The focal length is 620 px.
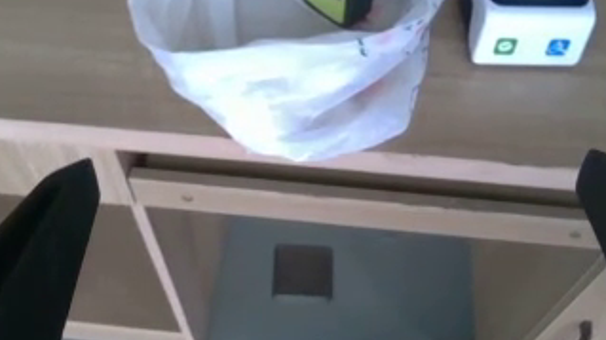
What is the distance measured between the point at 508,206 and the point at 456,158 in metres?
0.12

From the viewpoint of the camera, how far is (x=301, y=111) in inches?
17.97

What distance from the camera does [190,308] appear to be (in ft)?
3.10

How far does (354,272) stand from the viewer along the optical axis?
1.19m

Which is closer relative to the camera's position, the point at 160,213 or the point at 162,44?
the point at 162,44

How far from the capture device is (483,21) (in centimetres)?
51.4

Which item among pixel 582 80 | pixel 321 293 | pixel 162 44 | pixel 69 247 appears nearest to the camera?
pixel 69 247

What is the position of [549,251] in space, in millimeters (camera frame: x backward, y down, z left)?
(-802, 105, -315)

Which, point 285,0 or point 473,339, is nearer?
point 285,0

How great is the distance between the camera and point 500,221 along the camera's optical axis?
1.923 ft

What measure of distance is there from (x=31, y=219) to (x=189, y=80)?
0.35 meters

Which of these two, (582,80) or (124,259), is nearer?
(582,80)

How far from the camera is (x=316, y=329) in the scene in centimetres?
112.6

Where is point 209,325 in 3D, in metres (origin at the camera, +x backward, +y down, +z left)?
(-1.124, 0.286, 0.169)

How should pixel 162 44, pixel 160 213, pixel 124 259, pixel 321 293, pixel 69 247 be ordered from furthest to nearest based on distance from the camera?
pixel 321 293 → pixel 124 259 → pixel 160 213 → pixel 162 44 → pixel 69 247

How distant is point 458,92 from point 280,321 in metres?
0.72

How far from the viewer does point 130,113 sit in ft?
1.63

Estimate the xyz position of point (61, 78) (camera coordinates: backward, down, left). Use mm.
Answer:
(-516, -75, 200)

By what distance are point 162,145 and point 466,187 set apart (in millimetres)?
276

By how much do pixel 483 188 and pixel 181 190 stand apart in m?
0.28

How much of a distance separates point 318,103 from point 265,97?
4.0 centimetres

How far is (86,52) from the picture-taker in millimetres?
535

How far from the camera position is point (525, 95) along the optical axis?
52.7 cm
